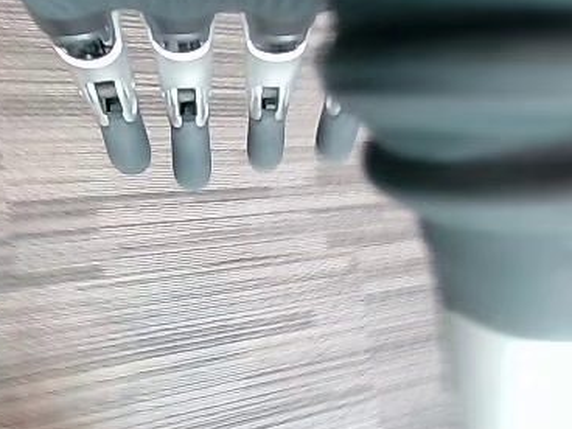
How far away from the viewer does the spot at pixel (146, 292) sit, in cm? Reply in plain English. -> Looking through the camera, the spot at pixel (146, 292) is about 54.6 cm away.
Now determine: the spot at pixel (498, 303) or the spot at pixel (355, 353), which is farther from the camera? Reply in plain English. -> Of the spot at pixel (498, 303) and the spot at pixel (355, 353), the one farther from the camera is the spot at pixel (355, 353).
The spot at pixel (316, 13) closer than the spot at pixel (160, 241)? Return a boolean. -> true
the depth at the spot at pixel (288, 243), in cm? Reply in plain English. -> The distance between the lens and the spot at pixel (288, 243) is 64.9 cm.
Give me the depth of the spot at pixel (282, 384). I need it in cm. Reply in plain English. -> The depth at the spot at pixel (282, 384) is 63.0 cm.
